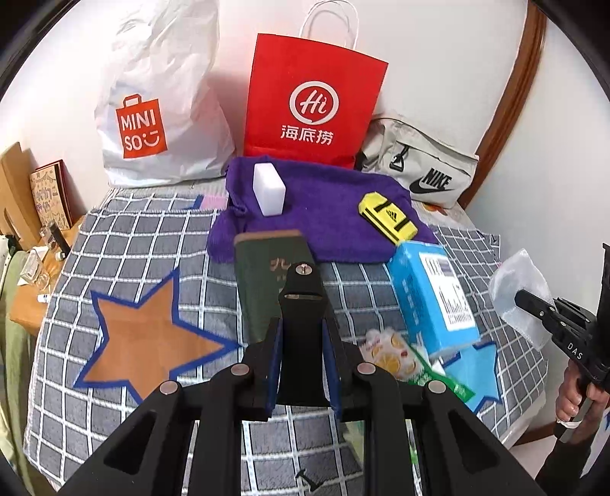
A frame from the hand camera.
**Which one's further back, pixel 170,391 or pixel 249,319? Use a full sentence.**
Comparing pixel 170,391 with pixel 249,319, the object at greater depth is pixel 249,319.

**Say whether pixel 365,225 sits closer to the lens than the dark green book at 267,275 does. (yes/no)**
no

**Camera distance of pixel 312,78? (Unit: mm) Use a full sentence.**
As far as I can tell, pixel 312,78 is 293 mm from the camera.

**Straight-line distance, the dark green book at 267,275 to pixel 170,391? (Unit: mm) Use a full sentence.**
The estimated distance from pixel 170,391 to the dark green book at 267,275 is 156 mm.

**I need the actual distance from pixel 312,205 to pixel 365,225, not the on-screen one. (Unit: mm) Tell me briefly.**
The straight-line distance between pixel 312,205 and pixel 365,225 is 95 mm.

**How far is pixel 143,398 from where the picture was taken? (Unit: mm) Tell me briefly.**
The distance from the camera to pixel 143,398 is 162 mm.

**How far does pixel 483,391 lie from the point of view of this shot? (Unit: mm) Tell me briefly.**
The depth of pixel 483,391 is 227 mm.

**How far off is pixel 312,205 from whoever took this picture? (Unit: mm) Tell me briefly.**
In camera coordinates, pixel 312,205 has a depth of 389 mm.

